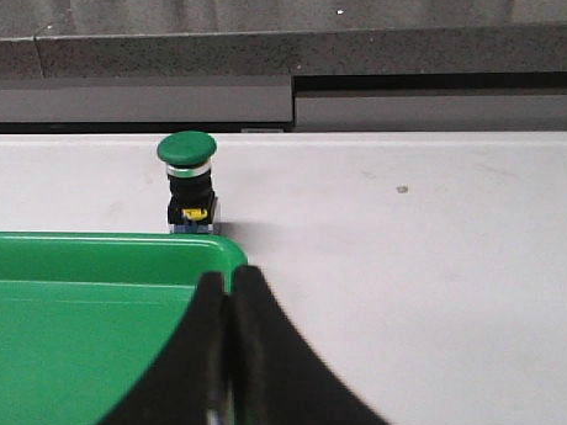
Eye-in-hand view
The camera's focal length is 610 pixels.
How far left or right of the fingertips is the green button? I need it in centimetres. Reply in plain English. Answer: Compared with the fingertips, the green button sits off to the side by 2.9 centimetres left.
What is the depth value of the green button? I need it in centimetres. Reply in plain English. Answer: The range from the camera to the green button is 38.5 centimetres.
